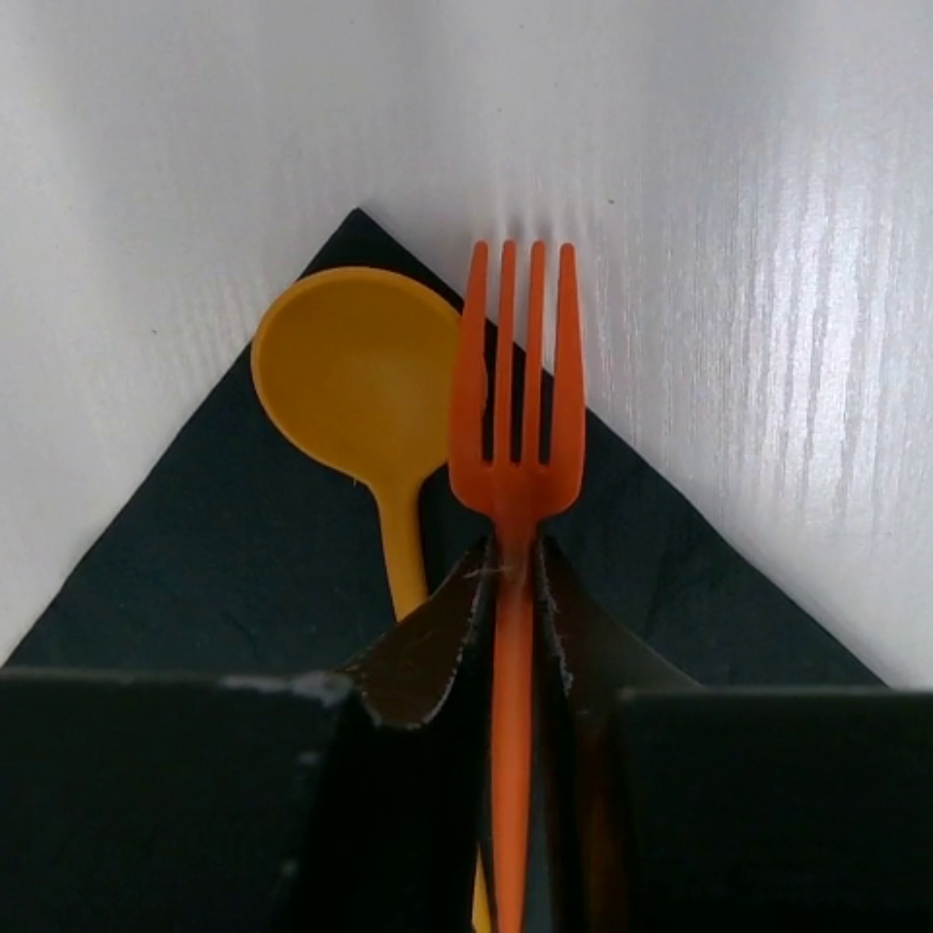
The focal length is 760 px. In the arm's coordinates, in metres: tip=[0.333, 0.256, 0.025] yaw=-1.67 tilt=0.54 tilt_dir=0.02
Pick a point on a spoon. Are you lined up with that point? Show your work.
Spoon: pixel (360, 380)
Going straight down, the gripper lands at: (513, 557)
Error right in the image: about -0.028 m
Error up in the image: about 0.035 m
Image right, in the arm's axes = (cos(yaw), sin(yaw)) = (cos(-1.67), sin(-1.67)) = (-0.099, -0.995)
Image up, in the arm's axes = (-sin(yaw), cos(yaw)) = (0.995, -0.099)
Move = error right * image right + error up * image up = -0.028 * (-0.099, -0.995) + 0.035 * (0.995, -0.099) = (0.038, 0.024) m
New position = tip + move = (0.333, 0.256) + (0.038, 0.024) = (0.371, 0.280) m
Distance to move = sqrt(0.038^2 + 0.024^2) = 0.045 m
Lined up (within 0.02 m)? 0.045 >= 0.02, so no
